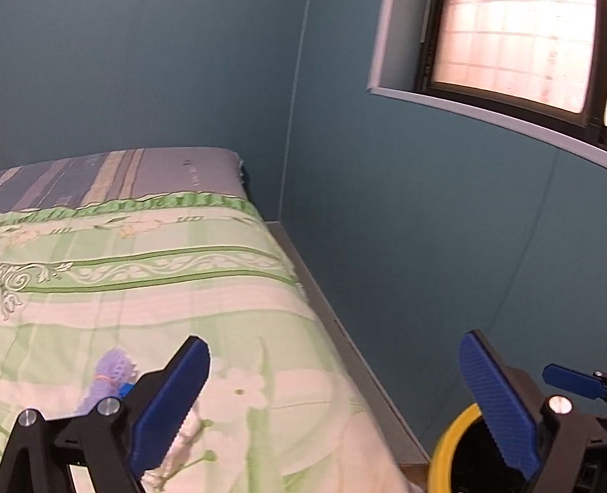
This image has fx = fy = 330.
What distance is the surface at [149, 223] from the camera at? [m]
Close to 0.694 m.
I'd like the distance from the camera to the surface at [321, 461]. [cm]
The depth is 28.9 cm.
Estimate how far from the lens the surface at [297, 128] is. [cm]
It's roughly 158.9 cm from the lens.
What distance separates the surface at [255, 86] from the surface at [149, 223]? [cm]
They're about 114.0 cm apart.
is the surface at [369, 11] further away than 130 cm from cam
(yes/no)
no
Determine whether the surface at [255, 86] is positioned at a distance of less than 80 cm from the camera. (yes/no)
no
